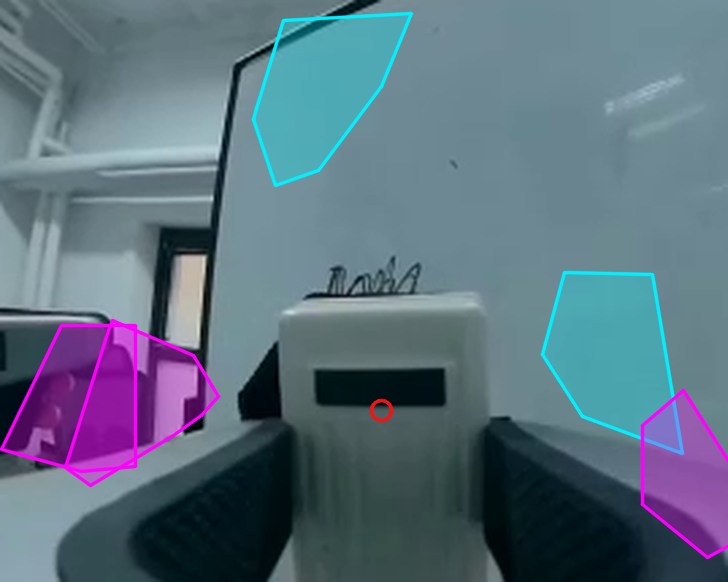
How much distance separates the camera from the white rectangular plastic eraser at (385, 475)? I'd say 3.9 inches.
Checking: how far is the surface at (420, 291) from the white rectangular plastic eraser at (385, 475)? I'd say 12.0 inches.
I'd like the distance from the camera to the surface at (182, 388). About 106.7 inches.
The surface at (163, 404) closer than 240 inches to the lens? yes
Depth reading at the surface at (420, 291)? Looks like 15.6 inches.
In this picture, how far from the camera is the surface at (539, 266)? I'd estimate 12.8 inches.
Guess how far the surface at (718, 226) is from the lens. I'd estimate 9.4 inches.
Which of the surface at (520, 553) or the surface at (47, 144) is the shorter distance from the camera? Should be the surface at (520, 553).
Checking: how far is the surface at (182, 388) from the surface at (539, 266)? Around 112.1 inches, point to point.
